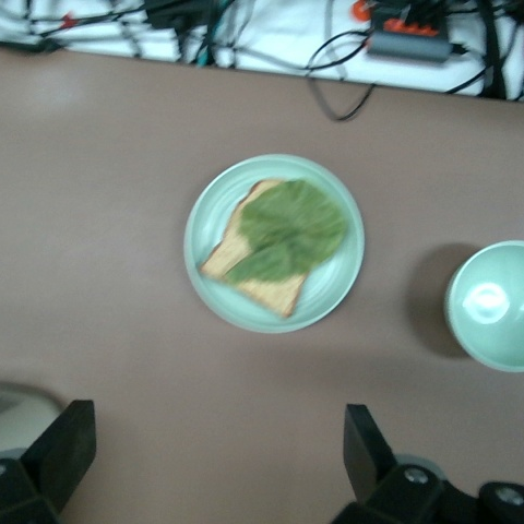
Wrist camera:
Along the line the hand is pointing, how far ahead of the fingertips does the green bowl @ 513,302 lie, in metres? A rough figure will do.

Roughly 0.31 metres

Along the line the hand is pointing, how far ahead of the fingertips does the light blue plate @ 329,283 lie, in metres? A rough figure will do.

Roughly 0.33 metres

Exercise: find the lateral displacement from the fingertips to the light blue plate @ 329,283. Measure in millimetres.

105 millimetres to the right

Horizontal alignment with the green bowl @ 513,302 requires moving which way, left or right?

Right

